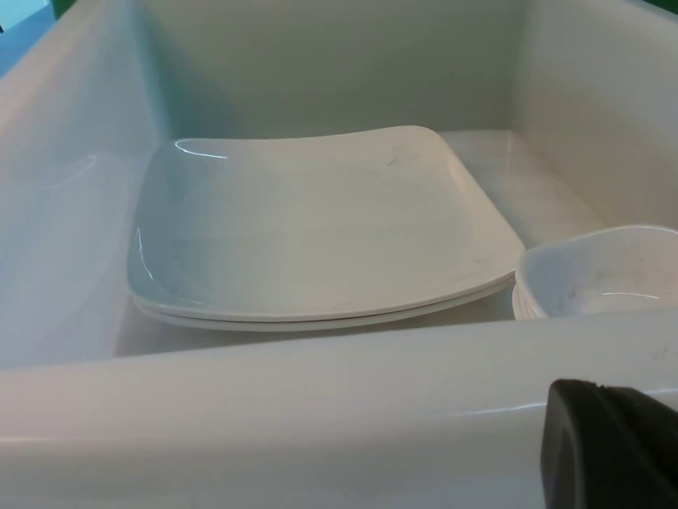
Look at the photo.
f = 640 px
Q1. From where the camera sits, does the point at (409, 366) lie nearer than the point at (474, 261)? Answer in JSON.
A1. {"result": true}

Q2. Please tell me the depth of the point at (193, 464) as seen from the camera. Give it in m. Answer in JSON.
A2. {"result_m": 0.123}

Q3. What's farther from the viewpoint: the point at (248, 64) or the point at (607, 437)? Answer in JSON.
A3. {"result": "point at (248, 64)"}

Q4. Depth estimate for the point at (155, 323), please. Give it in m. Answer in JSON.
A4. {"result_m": 0.362}

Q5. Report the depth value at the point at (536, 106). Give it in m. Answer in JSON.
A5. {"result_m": 0.560}

